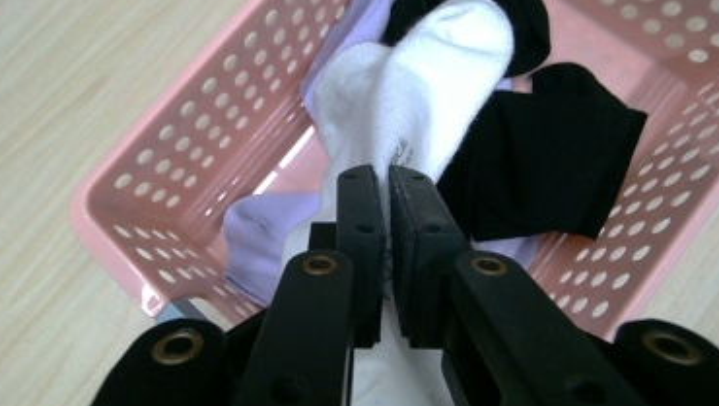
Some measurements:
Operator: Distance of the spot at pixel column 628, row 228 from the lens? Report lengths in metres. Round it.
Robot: 0.20 meters
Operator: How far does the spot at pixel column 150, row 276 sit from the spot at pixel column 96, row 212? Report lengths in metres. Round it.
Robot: 0.04 meters
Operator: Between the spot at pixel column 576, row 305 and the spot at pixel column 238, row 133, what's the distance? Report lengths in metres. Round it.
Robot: 0.20 meters
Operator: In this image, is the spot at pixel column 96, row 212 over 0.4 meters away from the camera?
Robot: no
